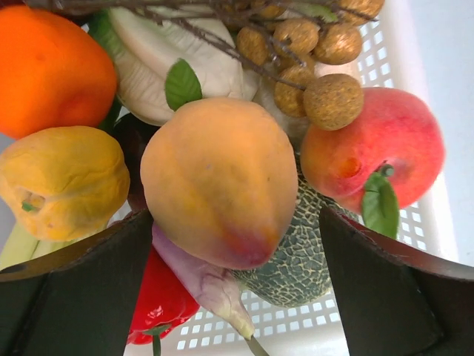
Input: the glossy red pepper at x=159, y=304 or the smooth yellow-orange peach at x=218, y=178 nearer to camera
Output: Closer: the smooth yellow-orange peach
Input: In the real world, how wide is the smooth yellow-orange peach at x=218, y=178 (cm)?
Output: 7.3 cm, roughly.
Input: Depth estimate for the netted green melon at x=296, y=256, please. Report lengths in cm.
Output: It's about 17.2 cm away.
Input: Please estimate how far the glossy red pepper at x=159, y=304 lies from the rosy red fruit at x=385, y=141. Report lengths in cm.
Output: 15.9 cm or so.
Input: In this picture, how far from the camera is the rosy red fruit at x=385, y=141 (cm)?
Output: About 13.5 cm from the camera.
